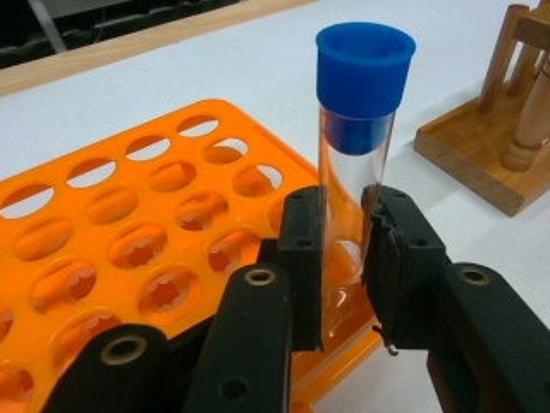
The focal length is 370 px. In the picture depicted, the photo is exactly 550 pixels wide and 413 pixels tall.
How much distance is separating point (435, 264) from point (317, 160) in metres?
0.149

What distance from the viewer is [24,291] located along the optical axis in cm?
11.3

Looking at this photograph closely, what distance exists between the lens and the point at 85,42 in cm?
176.6

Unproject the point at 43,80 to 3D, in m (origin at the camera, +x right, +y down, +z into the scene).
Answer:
(-0.198, -0.109, 0.339)

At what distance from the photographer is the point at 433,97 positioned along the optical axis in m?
0.247

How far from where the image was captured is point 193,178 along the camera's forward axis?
0.144 meters

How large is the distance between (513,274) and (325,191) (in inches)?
5.00

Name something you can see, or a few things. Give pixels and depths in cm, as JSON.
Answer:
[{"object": "blue-capped test tube", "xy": [361, 104], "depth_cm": 5.5}]

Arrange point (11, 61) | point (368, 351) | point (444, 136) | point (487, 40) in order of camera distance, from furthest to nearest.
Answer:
point (11, 61), point (487, 40), point (444, 136), point (368, 351)

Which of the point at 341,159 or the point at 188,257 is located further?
the point at 188,257

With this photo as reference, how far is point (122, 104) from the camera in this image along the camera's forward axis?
26.8 centimetres

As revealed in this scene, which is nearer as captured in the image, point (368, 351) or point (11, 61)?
point (368, 351)

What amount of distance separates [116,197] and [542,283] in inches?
6.86

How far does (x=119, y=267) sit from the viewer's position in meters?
0.117

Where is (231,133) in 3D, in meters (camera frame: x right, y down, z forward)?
(-0.018, -0.030, 0.156)

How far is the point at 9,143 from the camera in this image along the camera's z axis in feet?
0.804

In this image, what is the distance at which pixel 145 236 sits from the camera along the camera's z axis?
0.125 m

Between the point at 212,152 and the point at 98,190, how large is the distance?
0.141ft
